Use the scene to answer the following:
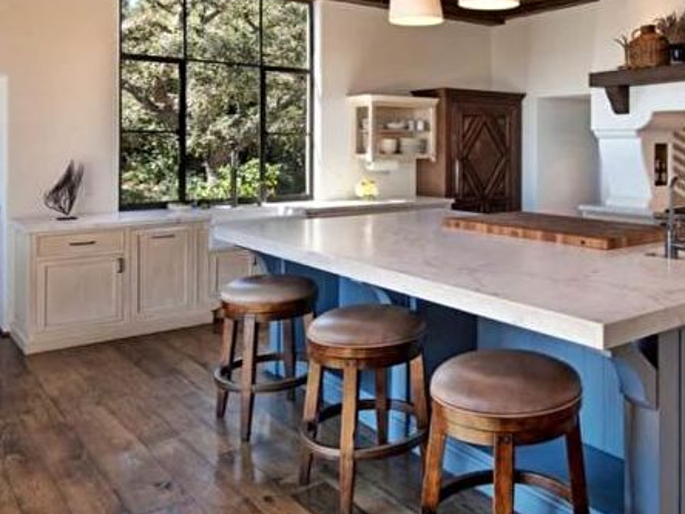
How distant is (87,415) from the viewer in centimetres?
362

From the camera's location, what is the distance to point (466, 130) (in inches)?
265

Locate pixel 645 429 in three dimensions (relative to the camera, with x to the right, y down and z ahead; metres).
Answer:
(0.88, 0.50, 2.01)

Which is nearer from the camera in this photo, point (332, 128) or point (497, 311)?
point (497, 311)

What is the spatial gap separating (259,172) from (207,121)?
602mm

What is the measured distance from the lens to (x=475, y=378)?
6.46 ft

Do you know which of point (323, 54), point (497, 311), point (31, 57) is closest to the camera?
point (497, 311)

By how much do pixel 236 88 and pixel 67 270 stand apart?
214cm

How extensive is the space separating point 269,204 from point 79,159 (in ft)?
4.96

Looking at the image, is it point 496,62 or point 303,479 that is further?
point 496,62

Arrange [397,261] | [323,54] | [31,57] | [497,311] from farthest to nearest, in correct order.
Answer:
1. [323,54]
2. [31,57]
3. [397,261]
4. [497,311]

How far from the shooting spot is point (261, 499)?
2684mm

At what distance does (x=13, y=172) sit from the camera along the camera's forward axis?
5150 mm

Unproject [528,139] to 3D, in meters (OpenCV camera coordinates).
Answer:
(1.90, -1.20, 7.21)

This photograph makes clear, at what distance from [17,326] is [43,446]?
2.05 metres

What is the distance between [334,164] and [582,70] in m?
2.54

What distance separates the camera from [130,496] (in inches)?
108

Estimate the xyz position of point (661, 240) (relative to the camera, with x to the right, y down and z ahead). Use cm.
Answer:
(131, -7, 285)

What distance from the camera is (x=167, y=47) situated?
229 inches

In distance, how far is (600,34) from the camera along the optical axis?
5.71m

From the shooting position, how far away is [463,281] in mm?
2123

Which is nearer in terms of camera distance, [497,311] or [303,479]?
[497,311]

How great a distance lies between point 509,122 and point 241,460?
506cm
